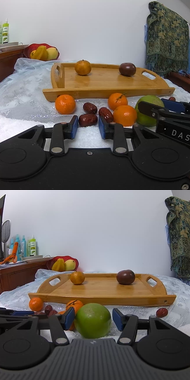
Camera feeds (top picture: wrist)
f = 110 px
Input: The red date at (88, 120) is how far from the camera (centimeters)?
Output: 15.1 centimeters
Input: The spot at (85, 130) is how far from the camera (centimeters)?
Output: 14.6 centimeters
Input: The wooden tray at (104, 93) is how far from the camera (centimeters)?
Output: 22.4 centimeters
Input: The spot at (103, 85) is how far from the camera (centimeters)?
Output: 28.7 centimeters
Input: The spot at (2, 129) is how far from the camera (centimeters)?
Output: 11.2 centimeters
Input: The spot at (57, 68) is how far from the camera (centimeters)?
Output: 33.9 centimeters
